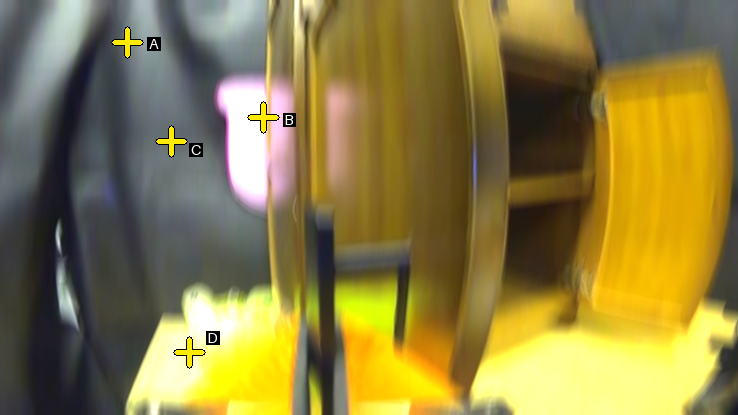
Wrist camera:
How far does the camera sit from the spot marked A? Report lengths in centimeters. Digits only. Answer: 49.9
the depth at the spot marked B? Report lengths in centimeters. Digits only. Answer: 63.4
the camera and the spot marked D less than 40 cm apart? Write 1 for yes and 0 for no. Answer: 0
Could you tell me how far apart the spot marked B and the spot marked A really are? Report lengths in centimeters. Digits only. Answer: 36.2
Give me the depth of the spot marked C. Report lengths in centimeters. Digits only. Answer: 58.5
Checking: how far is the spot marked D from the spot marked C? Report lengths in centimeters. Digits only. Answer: 47.8
